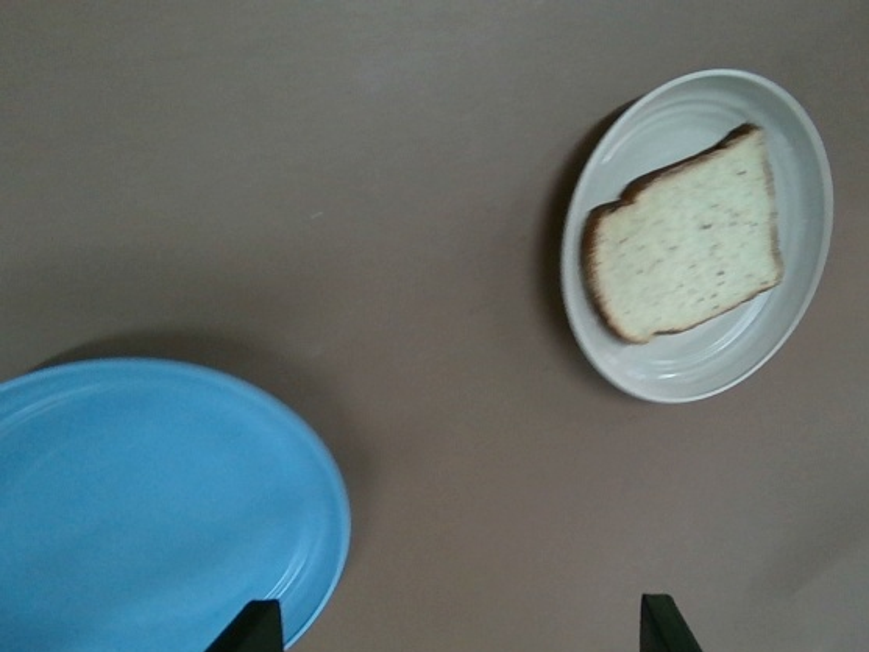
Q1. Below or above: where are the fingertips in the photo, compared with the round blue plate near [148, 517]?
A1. below

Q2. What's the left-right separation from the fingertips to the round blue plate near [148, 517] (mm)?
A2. 171 millimeters to the left

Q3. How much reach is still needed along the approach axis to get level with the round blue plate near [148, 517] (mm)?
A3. 140 millimeters

